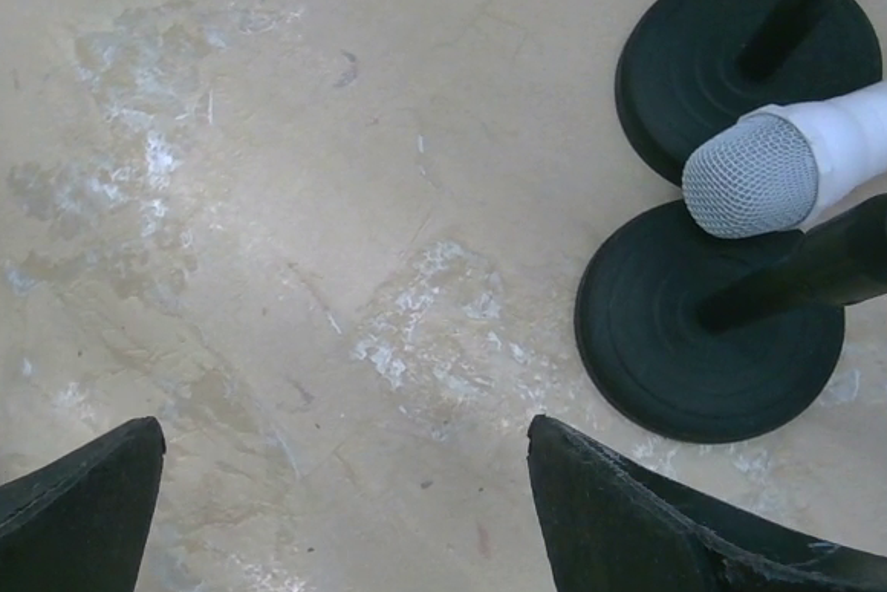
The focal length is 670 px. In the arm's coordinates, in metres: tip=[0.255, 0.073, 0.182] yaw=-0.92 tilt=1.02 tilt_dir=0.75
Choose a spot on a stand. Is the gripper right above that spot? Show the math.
Stand: at (747, 43)
Where the gripper would land: (402, 478)
Error right in the image ~ 0.156 m
Error up in the image ~ 0.183 m
Image right, in the arm's axes = (cos(yaw), sin(yaw)) = (cos(-0.92), sin(-0.92)) = (0.606, -0.796)
Image up, in the arm's axes = (-sin(yaw), cos(yaw)) = (0.796, 0.606)
Move = error right * image right + error up * image up = 0.156 * (0.606, -0.796) + 0.183 * (0.796, 0.606) = (0.240, -0.013) m
Goal = tip + move = (0.255, 0.073) + (0.240, -0.013) = (0.495, 0.060) m
Distance to move = sqrt(0.240**2 + (-0.013)**2) = 0.240 m
Lined up (within 0.02 m)? 0.240 >= 0.02, so no
